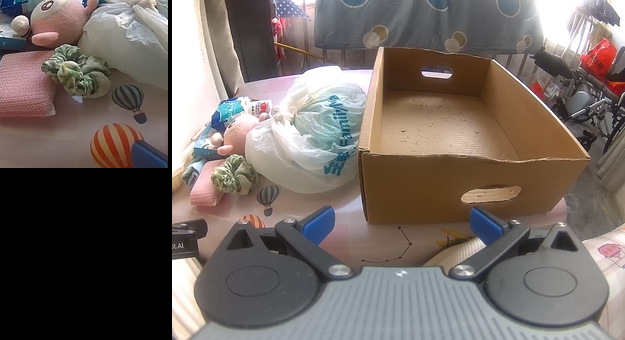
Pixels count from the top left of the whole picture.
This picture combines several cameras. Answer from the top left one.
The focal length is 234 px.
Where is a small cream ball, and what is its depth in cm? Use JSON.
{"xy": [20, 25], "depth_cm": 31.5}
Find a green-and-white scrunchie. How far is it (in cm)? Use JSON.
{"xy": [76, 75], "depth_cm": 23.9}
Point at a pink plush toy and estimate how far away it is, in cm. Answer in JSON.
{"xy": [57, 18], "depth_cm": 30.8}
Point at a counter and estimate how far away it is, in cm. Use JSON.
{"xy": [42, 134], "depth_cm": 26.8}
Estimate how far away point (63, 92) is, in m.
0.291
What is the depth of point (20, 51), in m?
0.354
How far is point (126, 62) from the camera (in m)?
0.267
